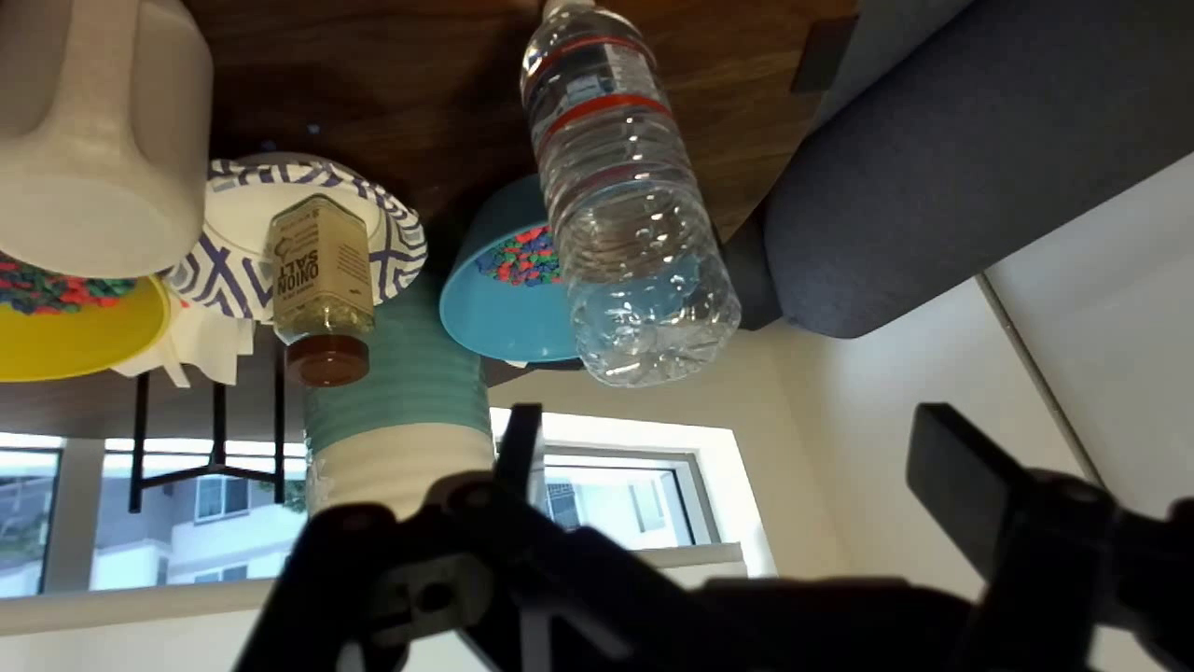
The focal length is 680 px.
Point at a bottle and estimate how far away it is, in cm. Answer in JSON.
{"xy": [317, 231], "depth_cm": 37.6}
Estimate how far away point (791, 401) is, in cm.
149.1
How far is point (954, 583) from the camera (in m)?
1.222
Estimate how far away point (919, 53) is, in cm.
107.6
